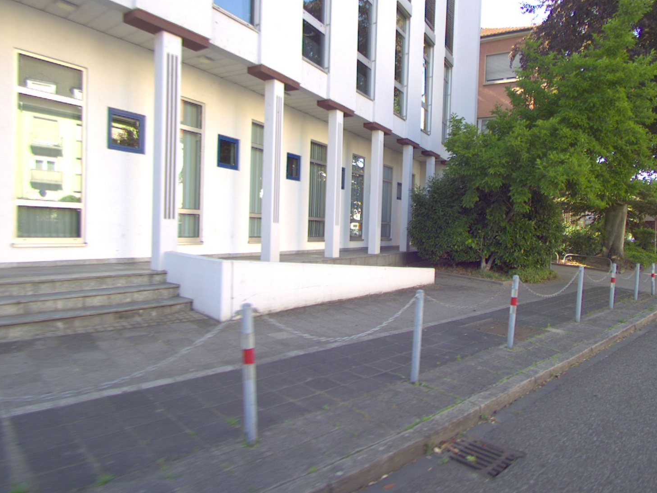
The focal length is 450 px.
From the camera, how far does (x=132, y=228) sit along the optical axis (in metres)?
7.95

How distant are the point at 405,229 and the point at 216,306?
9.84m

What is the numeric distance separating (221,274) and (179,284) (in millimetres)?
978

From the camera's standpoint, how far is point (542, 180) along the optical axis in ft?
33.7

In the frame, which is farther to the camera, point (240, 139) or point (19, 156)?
point (240, 139)

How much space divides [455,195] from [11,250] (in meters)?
10.4

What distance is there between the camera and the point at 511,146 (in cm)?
1044

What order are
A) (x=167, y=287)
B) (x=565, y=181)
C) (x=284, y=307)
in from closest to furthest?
(x=167, y=287)
(x=284, y=307)
(x=565, y=181)

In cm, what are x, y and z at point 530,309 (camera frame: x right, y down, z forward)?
(378, 113, 814)

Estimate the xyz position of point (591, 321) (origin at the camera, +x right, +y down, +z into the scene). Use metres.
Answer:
(4.44, 1.22, 7.34)

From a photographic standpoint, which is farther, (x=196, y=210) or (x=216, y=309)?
(x=196, y=210)

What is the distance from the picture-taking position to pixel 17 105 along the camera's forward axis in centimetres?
663

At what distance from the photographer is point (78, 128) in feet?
24.2

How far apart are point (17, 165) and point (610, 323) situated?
9.54 m

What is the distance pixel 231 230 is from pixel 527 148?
23.5 ft

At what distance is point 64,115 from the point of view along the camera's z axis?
718 cm

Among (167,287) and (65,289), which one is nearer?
(65,289)

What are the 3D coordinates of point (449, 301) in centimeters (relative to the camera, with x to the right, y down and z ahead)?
(243, 104, 877)

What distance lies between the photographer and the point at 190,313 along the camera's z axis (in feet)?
20.6

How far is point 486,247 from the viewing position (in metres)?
13.1

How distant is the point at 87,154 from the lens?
24.0ft

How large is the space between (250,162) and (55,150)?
3957mm

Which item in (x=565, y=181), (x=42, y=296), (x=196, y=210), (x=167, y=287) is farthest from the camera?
(x=565, y=181)
